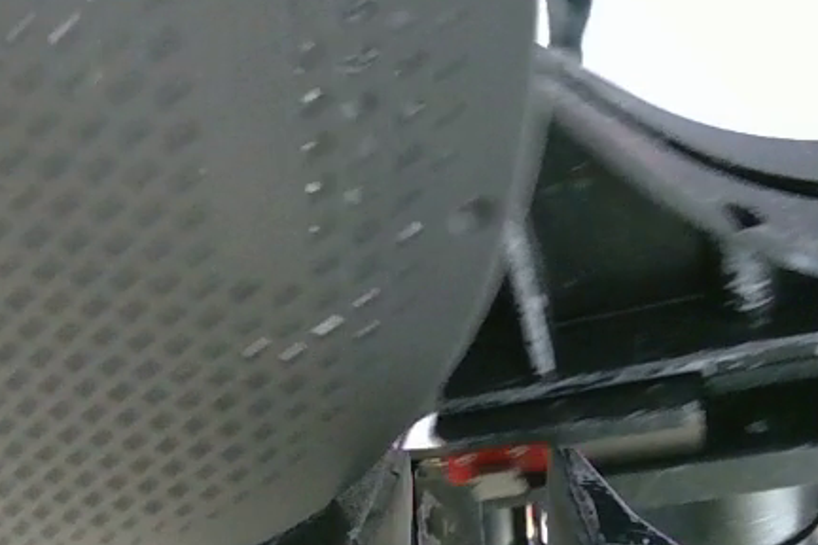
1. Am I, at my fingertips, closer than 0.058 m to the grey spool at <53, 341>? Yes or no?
No
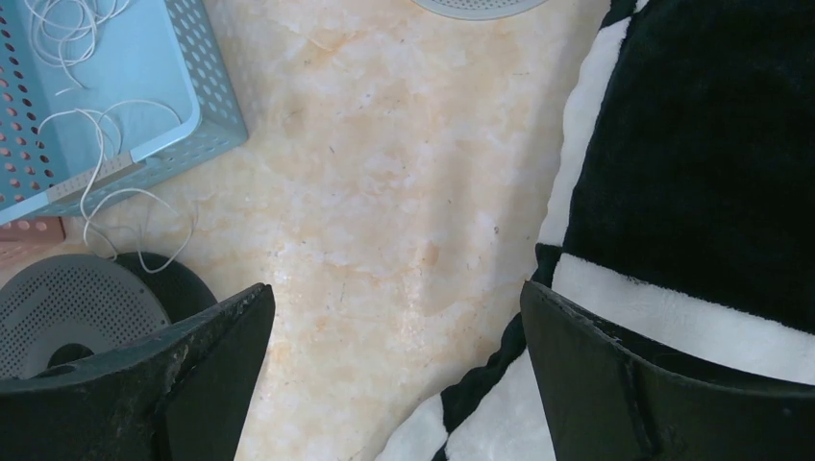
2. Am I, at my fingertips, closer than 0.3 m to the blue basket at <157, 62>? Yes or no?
No
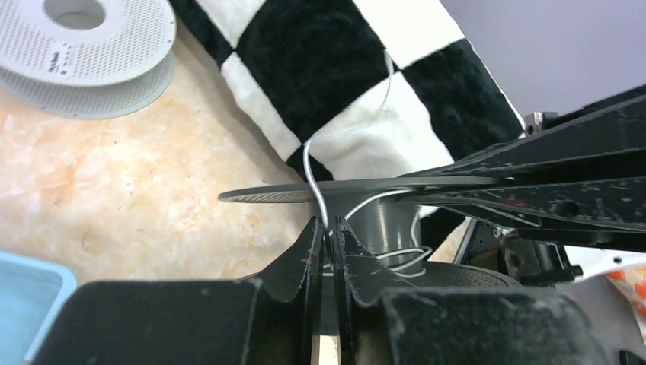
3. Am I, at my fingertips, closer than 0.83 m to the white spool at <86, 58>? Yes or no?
Yes
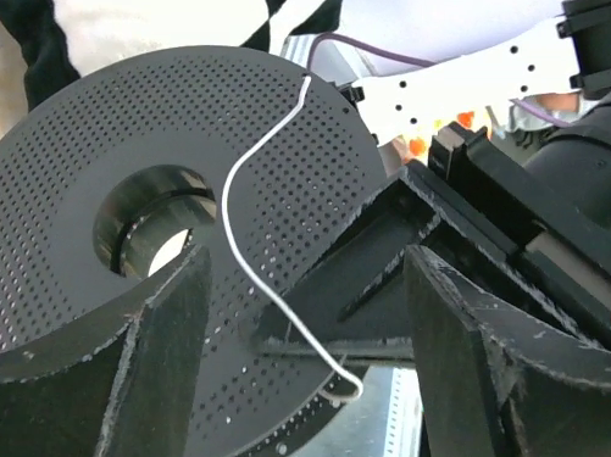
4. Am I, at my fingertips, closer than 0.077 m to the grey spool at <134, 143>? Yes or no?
No
